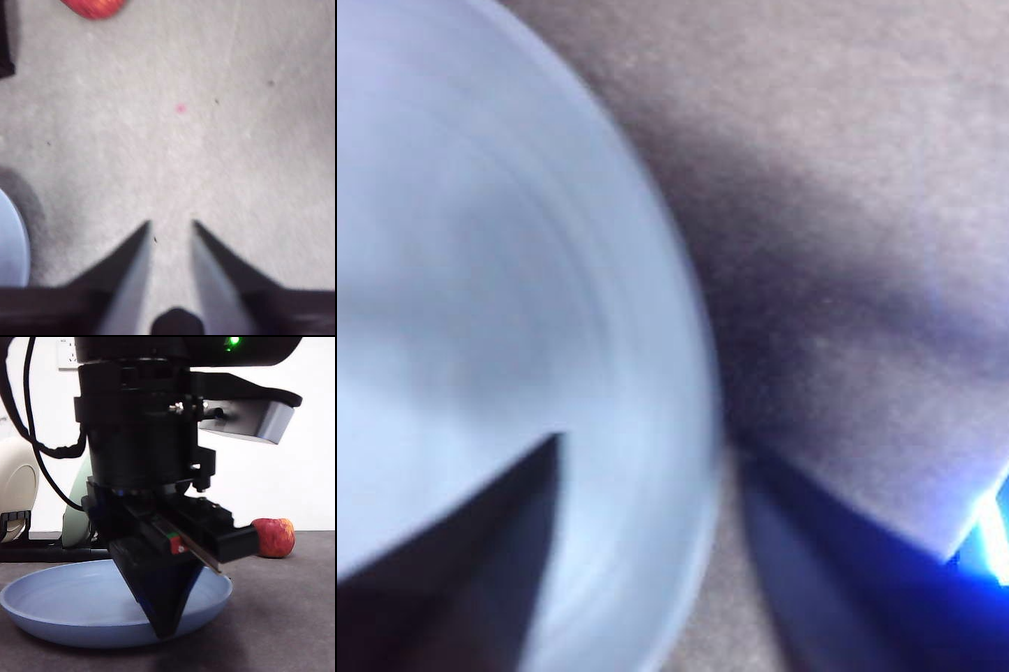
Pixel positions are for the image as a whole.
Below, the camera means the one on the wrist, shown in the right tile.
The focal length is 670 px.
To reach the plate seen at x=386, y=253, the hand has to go left.
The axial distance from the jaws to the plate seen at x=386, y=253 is 54 millimetres.
